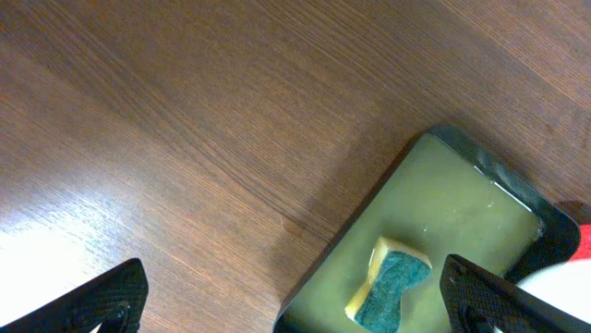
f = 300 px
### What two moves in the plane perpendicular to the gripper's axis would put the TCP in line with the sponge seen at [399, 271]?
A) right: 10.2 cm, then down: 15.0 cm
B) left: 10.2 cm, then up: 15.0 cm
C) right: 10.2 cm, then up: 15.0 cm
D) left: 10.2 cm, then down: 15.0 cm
A

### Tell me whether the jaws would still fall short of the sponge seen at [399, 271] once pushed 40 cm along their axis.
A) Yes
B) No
B

